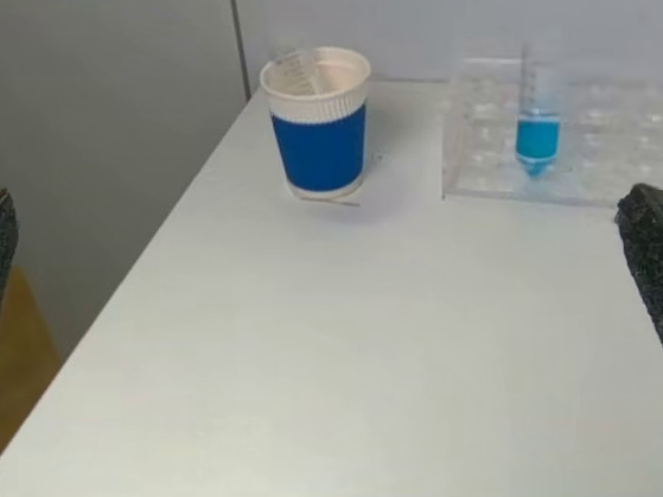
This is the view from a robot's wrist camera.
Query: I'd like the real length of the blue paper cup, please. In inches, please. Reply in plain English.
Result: Best guess, 4.6 in.
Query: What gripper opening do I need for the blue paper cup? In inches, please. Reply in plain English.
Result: The blue paper cup: about 2.6 in.
